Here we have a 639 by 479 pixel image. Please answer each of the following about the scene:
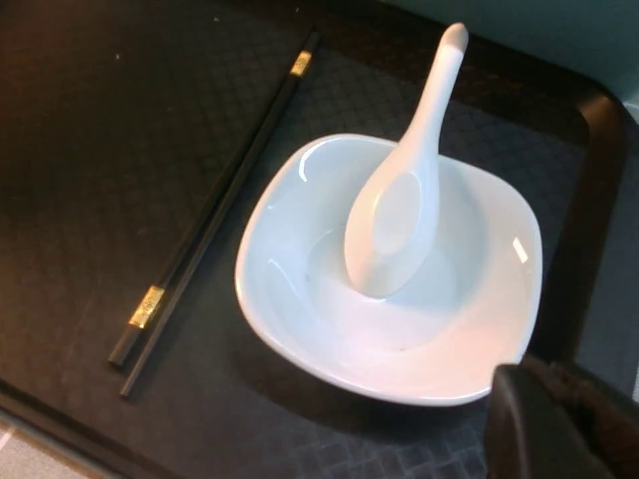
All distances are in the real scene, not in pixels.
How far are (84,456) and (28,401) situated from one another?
3.5 cm

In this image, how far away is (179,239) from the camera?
0.302 meters

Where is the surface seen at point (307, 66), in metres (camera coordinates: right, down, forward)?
(-0.008, -0.106, 0.373)

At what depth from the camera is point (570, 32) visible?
0.342 m

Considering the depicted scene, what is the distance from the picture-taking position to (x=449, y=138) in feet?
1.157

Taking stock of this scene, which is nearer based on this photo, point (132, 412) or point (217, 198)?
point (132, 412)

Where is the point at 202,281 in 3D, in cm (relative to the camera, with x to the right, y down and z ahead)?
(-5.7, 2.0, 29.0)

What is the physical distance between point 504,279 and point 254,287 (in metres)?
0.113

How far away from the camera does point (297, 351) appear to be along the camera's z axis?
9.57 inches

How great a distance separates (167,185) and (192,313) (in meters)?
0.076

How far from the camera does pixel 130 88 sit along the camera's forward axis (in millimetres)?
353

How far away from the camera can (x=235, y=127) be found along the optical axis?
344mm

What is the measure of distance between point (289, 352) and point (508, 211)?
0.120 m

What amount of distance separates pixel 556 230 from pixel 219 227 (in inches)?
6.97

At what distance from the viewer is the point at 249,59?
1.226ft

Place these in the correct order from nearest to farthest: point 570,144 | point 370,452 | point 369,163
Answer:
point 370,452, point 369,163, point 570,144

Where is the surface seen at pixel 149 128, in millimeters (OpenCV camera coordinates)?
(-95, -62, 338)

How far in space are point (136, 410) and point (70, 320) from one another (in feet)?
0.178

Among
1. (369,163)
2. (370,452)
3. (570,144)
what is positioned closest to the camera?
(370,452)

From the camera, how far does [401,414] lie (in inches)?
10.37

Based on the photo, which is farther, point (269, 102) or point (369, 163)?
point (269, 102)

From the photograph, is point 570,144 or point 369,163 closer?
point 369,163

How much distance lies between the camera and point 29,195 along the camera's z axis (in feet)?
1.014
